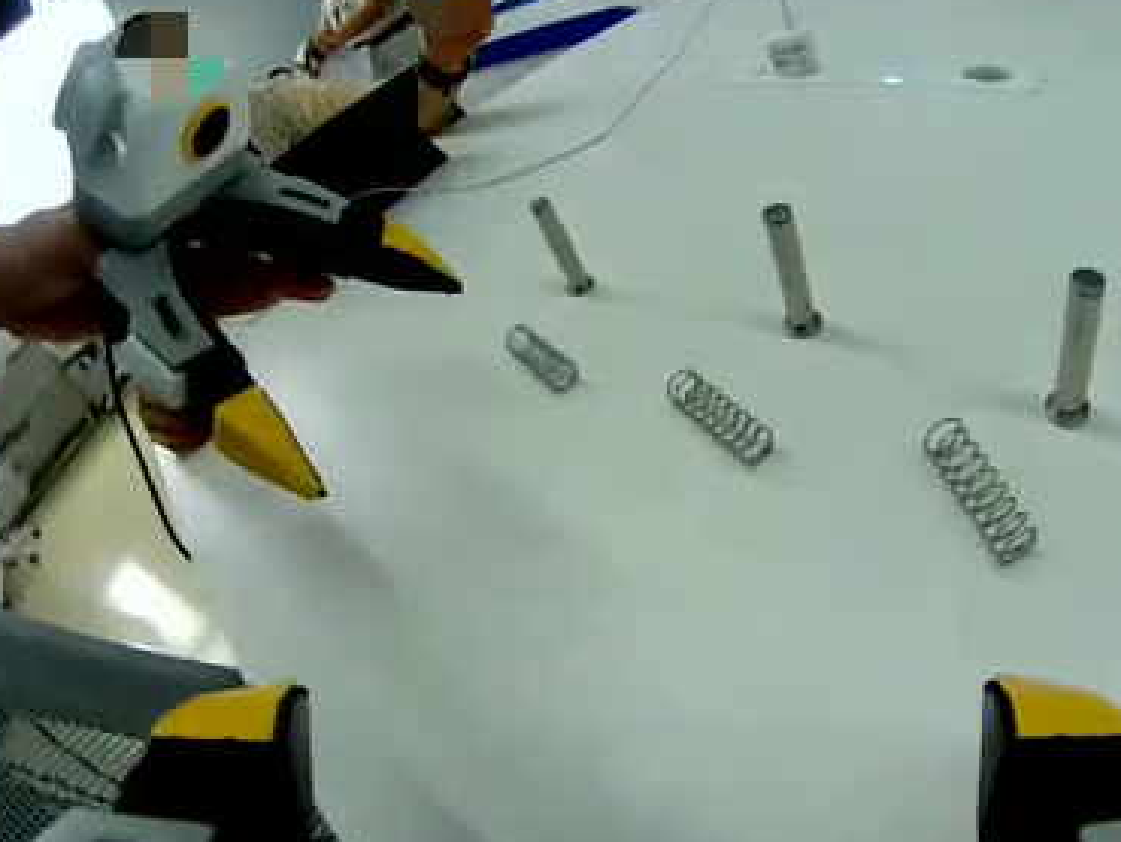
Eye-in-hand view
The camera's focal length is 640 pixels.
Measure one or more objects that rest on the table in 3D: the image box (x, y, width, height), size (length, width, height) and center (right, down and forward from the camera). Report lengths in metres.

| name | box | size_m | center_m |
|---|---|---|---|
| metal pin | [1045, 267, 61, 160] | [0.015, 0.010, 0.057] | [0.160, -0.019, 0.150] |

